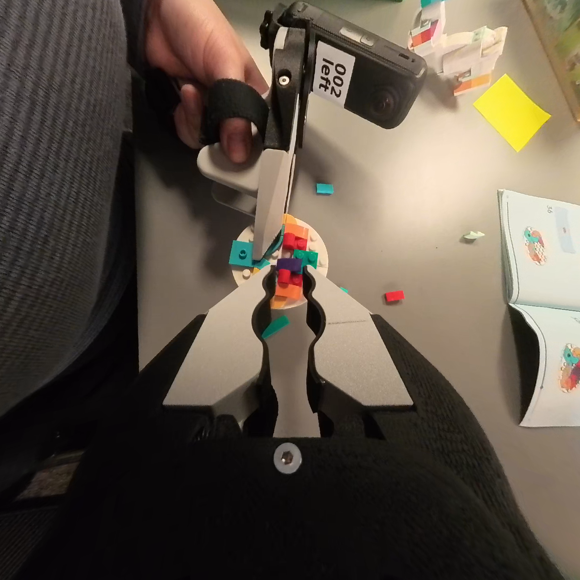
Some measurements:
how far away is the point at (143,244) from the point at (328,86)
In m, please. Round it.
0.19 meters
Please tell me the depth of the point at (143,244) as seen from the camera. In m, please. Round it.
0.19 meters
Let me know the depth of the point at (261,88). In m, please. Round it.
0.18 meters
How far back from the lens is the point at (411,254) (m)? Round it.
0.24 meters
